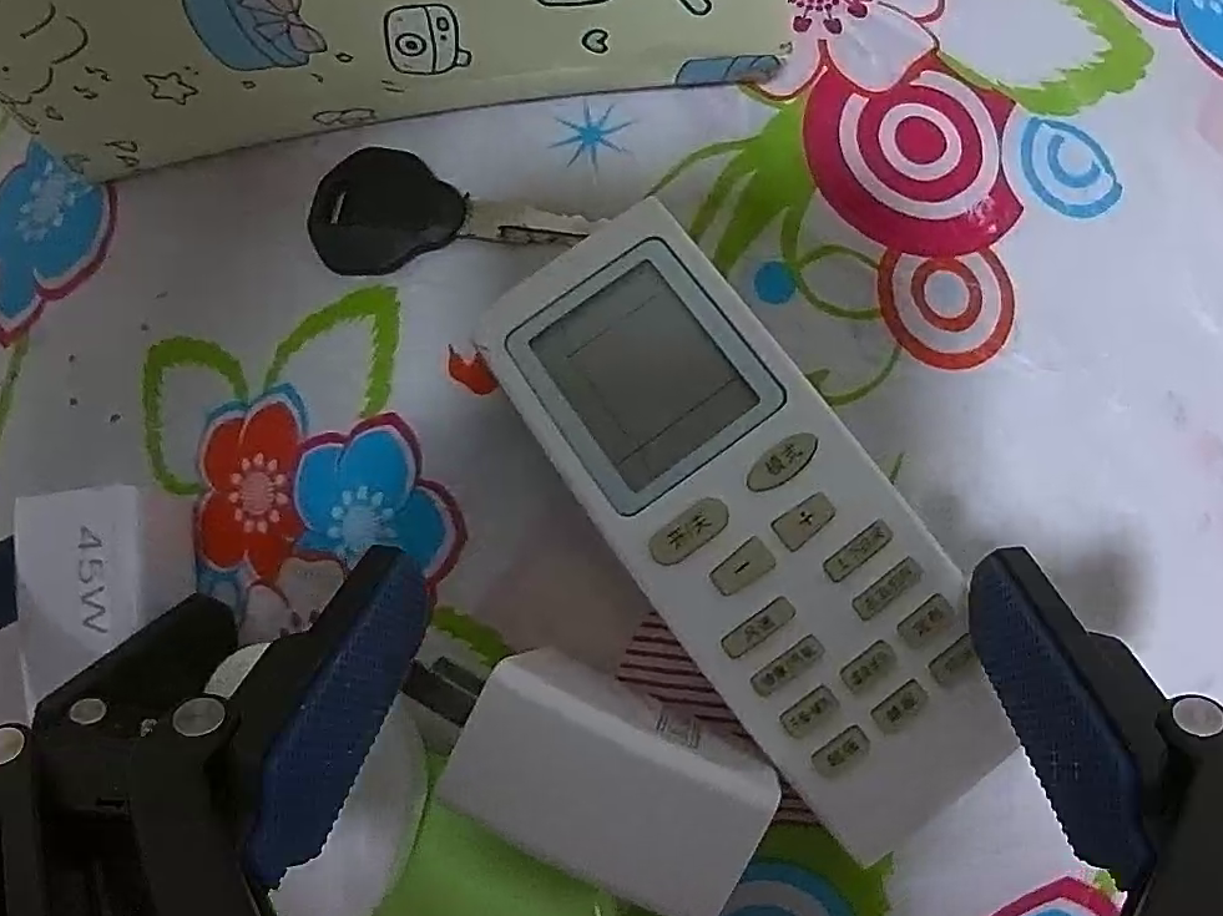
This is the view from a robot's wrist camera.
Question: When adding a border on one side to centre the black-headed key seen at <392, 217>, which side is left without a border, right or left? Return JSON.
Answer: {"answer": "right"}

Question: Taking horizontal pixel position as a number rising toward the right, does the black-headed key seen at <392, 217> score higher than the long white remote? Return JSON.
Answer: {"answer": "no"}

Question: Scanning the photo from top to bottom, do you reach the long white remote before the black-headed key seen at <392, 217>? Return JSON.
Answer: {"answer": "no"}

